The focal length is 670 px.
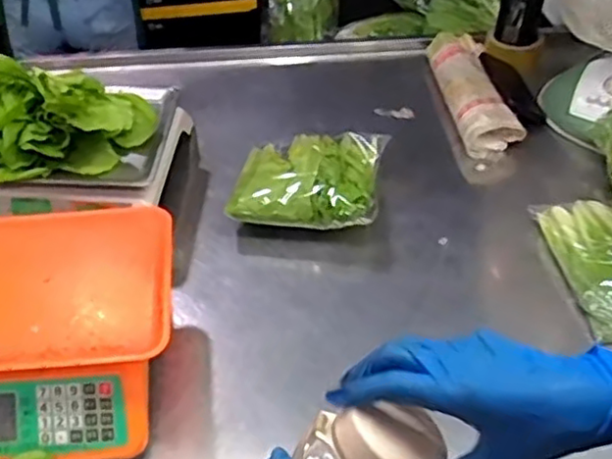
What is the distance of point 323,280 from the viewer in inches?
35.36

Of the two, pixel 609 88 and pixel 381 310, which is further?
pixel 609 88

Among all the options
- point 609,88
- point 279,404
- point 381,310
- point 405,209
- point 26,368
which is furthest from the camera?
point 609,88

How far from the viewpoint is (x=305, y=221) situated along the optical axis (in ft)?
2.99

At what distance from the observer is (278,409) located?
0.76 m

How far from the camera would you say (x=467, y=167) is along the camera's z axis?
1076mm

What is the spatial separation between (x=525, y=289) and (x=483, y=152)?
0.26m

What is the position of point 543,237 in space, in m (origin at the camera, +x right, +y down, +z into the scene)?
(0.297, 0.011, 0.917)

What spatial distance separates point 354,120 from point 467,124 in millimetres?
185

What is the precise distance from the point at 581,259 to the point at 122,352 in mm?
568

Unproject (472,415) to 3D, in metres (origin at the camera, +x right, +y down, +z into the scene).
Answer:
(0.094, 0.108, 0.410)

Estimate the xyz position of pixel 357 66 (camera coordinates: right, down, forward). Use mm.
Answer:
(88, -306, 1282)

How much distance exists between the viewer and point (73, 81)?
3.079 feet

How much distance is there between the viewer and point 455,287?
896mm

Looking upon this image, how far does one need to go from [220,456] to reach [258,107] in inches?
26.76

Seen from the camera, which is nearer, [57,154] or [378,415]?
[378,415]

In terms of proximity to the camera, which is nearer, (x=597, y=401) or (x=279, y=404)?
(x=597, y=401)

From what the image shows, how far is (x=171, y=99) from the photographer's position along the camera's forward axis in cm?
102.5

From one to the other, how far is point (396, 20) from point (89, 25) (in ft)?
2.34

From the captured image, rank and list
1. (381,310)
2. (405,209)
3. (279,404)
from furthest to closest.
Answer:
(405,209)
(381,310)
(279,404)

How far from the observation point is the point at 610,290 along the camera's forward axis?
844mm

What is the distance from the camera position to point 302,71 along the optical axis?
1.27 meters

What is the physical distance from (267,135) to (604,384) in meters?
0.81
